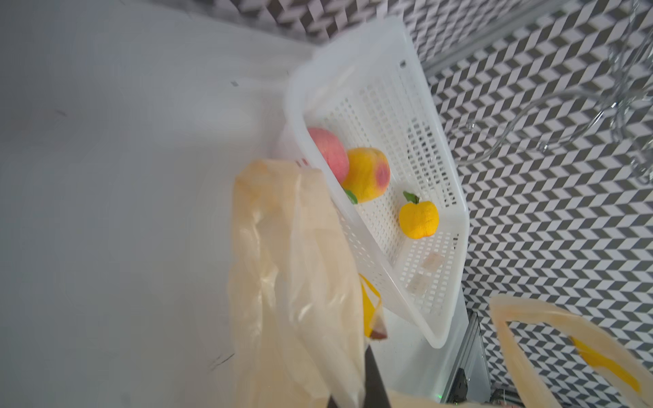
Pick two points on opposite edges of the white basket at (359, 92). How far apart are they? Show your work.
Actual span ≈ 34.1 cm
Edges: (324, 46), (429, 343)
Span in the image = √((429 - 324)² + (343 - 46)²) = 315 px
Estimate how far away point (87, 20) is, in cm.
17.1
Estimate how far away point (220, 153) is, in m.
0.227
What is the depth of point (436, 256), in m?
0.421
